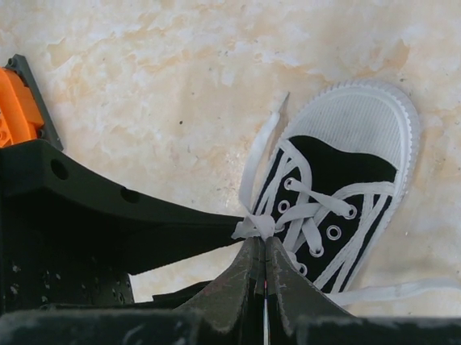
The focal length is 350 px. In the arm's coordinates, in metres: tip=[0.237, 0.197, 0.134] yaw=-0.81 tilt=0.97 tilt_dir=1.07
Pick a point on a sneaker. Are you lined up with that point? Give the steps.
Sneaker: at (343, 156)
Spot straight below the gripper: (309, 234)
Gap right in the image ≈ 0.017 m
Gap up in the image ≈ 0.047 m
Image right, in the arm's axes = (cos(yaw), sin(yaw)) = (cos(-0.81), sin(-0.81)) = (0.689, -0.724)
Image up, in the arm's axes = (-sin(yaw), cos(yaw)) = (0.724, 0.689)
Move = gap right × image right + gap up × image up = 0.017 × (0.689, -0.724) + 0.047 × (0.724, 0.689) = (0.046, 0.020) m
Target = tip + move = (0.237, 0.197) + (0.046, 0.020) = (0.283, 0.217) m
Distance to move = √(0.046² + 0.020²) = 0.050 m
Lined up (within 0.02 m)? 0.050 ≥ 0.02, so no
